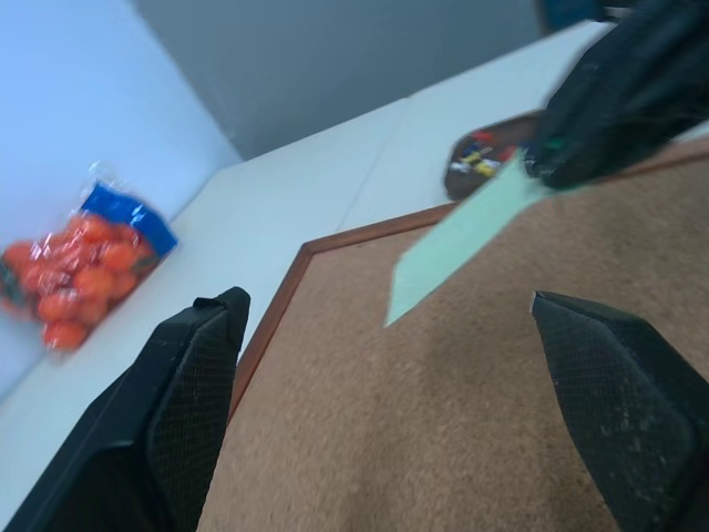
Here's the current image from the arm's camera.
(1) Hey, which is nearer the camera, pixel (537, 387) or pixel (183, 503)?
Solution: pixel (183, 503)
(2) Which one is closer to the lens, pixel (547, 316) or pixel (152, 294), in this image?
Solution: pixel (547, 316)
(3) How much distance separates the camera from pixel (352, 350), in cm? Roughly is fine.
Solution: 25
